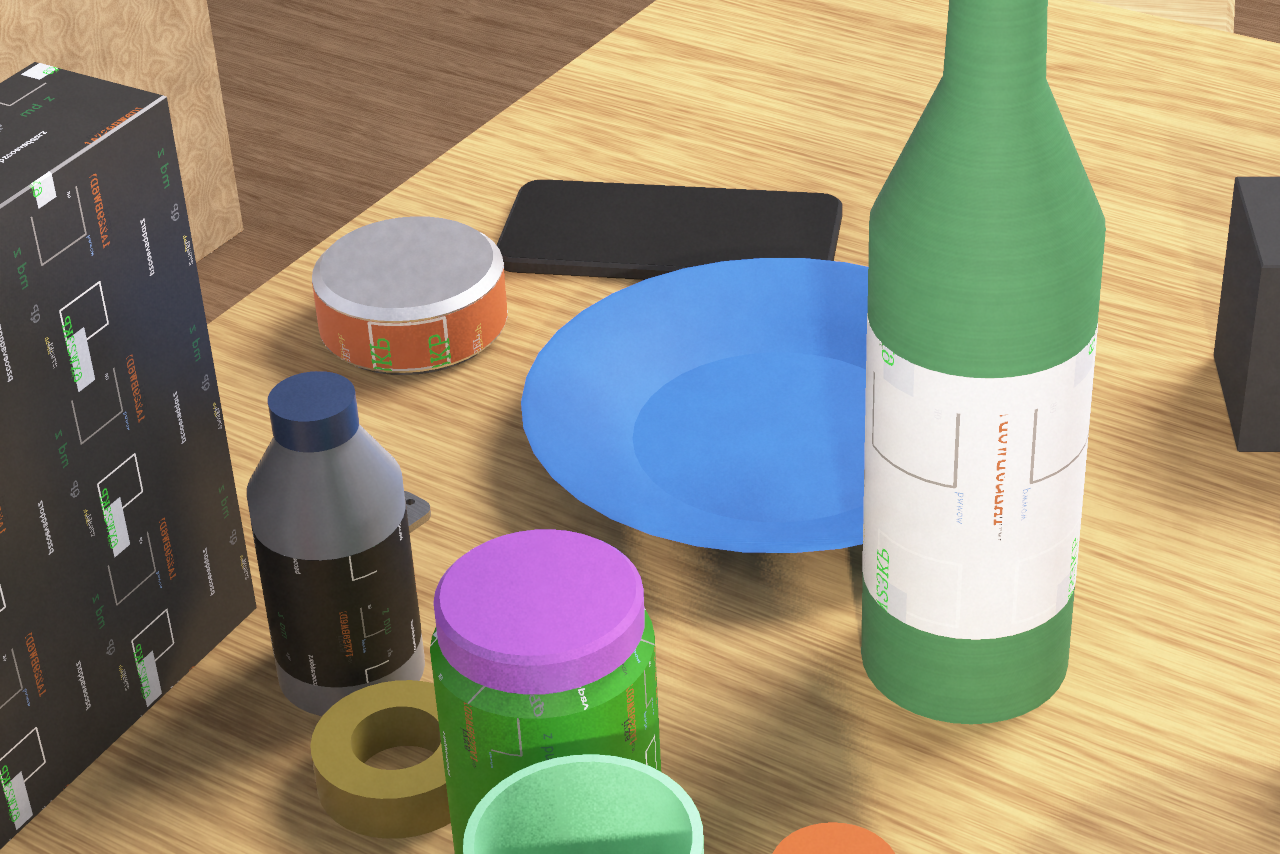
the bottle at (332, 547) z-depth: 32 inches
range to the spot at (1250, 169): 45 inches
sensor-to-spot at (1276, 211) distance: 37 inches
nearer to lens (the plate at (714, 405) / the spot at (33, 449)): the spot at (33, 449)
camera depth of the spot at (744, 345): 41 inches
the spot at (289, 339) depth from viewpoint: 42 inches
